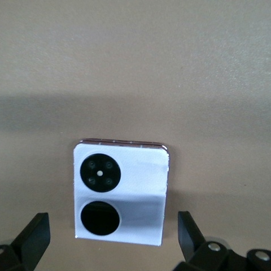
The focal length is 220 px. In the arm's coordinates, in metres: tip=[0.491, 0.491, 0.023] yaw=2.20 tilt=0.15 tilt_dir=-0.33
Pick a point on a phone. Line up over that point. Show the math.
Phone: pixel (119, 195)
Going straight down, the gripper lands at: (114, 213)
Gap right in the picture ≈ 0.004 m
Gap up in the picture ≈ 0.013 m
Picture right, in the arm's axes = (cos(yaw), sin(yaw)) = (cos(2.20), sin(2.20)) = (-0.589, 0.808)
Picture up, in the arm's axes = (-sin(yaw), cos(yaw)) = (-0.808, -0.589)
Move = gap right · picture right + gap up · picture up = 0.004 · (-0.589, 0.808) + 0.013 · (-0.808, -0.589) = (-0.013, -0.004) m
Target = tip + move = (0.491, 0.491) + (-0.013, -0.004) = (0.478, 0.487) m
Distance to move = √((-0.013)² + (-0.004)²) = 0.014 m
Already lined up (within 0.02 m)? 0.014 < 0.02, so yes
